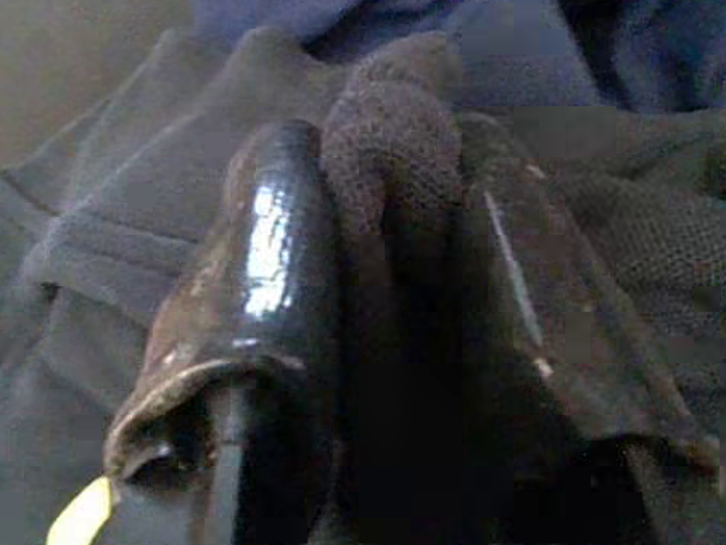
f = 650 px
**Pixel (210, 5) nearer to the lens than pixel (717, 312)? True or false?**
False

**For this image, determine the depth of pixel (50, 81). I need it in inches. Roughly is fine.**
11 in

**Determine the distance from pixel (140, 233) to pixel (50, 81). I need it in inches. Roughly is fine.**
8 in

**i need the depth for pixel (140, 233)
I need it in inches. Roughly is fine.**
5 in

